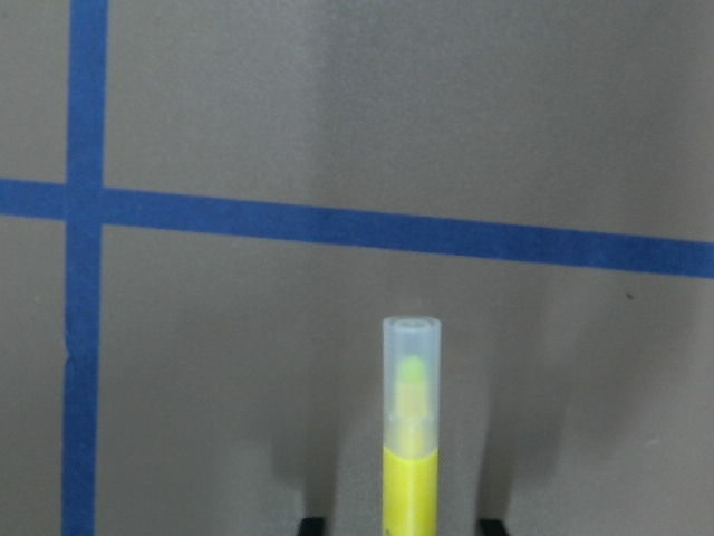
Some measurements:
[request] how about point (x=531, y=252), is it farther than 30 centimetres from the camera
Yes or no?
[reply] no
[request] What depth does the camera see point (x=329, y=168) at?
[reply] about 14.2 centimetres
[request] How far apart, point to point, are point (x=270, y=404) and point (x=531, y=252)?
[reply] about 8.7 centimetres
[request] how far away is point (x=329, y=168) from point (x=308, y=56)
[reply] about 3.0 centimetres
